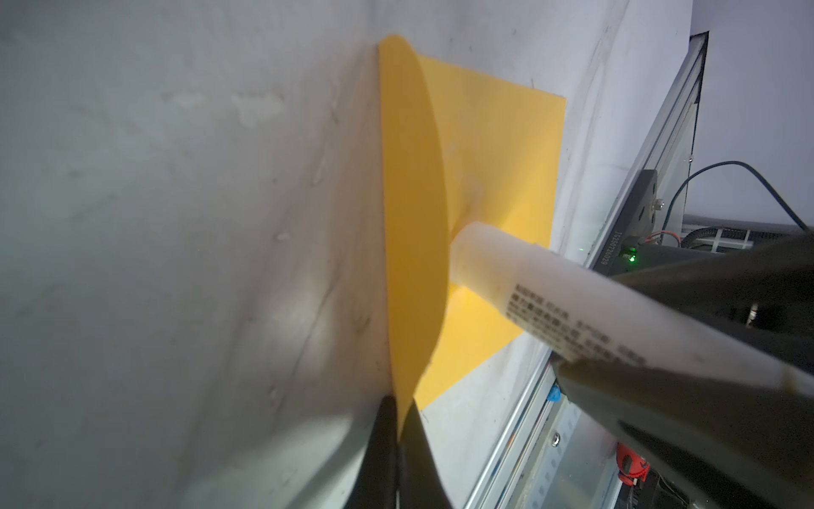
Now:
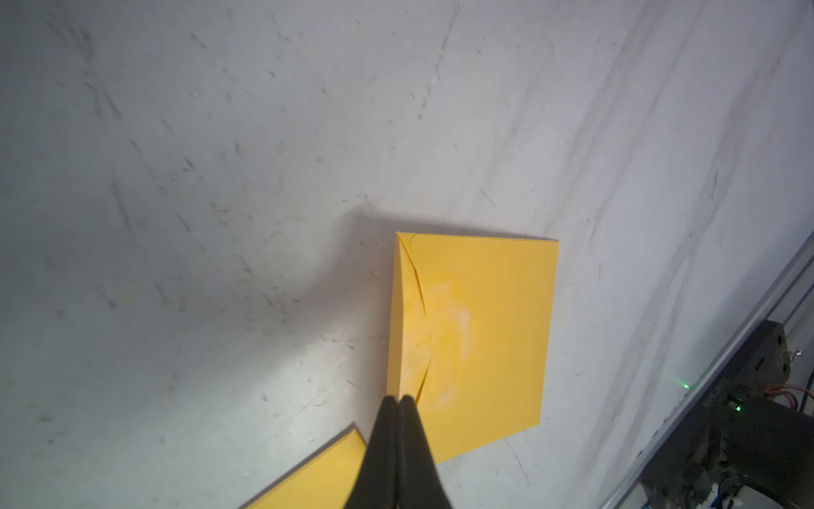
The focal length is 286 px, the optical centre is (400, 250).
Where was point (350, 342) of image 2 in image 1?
out of view
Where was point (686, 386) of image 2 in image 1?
[589, 243]
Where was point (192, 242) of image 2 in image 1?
out of view
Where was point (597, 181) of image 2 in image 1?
out of view
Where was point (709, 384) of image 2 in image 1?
[604, 239]
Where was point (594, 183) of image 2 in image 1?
out of view
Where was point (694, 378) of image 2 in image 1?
[595, 234]
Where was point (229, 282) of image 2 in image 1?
out of view
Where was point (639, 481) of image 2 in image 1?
[548, 361]
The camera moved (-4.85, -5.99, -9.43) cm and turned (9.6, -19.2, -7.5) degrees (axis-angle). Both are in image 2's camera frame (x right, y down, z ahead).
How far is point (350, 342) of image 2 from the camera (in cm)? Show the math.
In image 1: out of view, so can't triangulate
Estimated depth ≈ 13.7 cm
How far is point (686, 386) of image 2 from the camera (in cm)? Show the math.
In image 1: (589, 243)
Lens distortion: small, but non-square pixels can throw off triangulation
Estimated depth ≈ 24.0 cm
